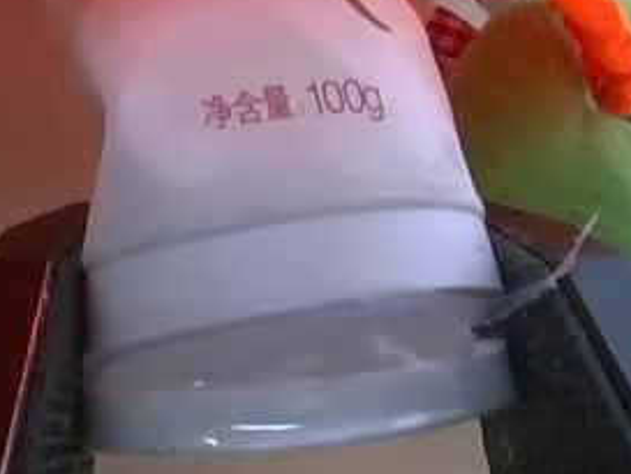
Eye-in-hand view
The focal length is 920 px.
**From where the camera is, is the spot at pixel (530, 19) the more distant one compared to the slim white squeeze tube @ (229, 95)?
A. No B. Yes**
B

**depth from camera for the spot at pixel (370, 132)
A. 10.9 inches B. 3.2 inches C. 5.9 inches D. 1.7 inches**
B

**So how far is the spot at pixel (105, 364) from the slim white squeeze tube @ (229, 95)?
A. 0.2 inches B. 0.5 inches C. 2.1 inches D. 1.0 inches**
D

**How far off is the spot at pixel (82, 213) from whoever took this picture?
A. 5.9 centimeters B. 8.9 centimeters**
B

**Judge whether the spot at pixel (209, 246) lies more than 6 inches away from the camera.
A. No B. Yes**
A

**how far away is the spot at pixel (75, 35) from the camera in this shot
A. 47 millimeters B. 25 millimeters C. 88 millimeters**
C

